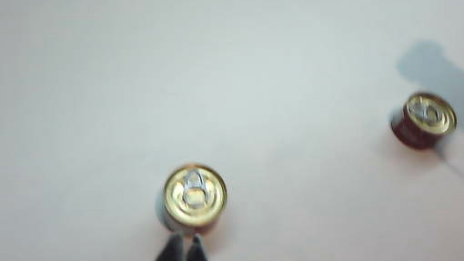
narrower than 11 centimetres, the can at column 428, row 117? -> yes
